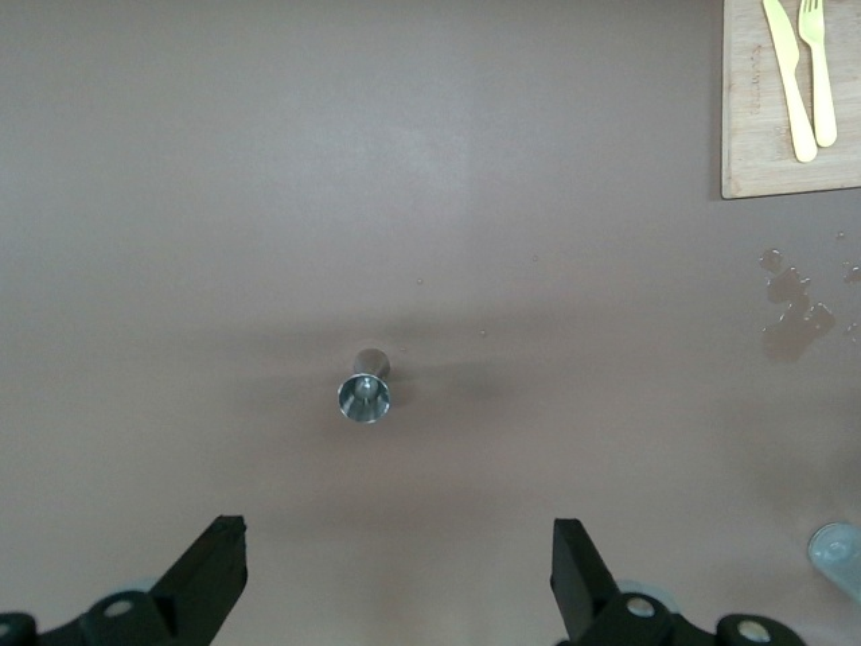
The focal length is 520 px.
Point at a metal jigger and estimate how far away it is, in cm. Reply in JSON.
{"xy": [363, 396], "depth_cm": 55.2}
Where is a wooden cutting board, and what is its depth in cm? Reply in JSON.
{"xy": [760, 164], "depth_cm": 55.1}
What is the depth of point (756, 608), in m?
0.694
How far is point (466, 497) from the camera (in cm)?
63.4
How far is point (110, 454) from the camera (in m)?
0.595
